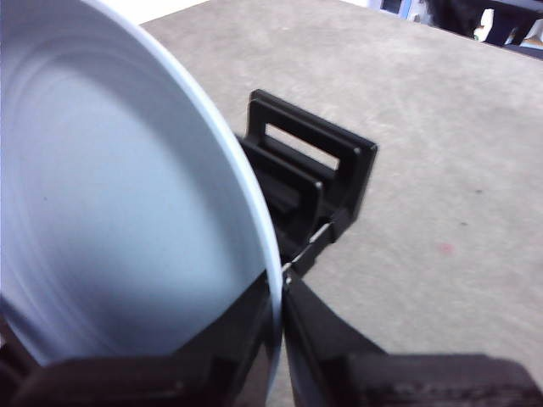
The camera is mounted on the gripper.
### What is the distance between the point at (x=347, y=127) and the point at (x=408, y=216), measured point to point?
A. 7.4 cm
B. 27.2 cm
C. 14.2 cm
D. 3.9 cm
C

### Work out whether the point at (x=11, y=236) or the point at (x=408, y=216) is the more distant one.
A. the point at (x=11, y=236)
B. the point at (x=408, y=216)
B

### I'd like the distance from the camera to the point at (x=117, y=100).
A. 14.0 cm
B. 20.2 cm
A

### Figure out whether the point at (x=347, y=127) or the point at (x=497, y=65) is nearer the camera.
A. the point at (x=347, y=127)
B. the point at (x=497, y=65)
A

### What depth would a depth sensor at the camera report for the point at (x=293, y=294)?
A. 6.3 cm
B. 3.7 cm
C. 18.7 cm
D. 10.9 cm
D

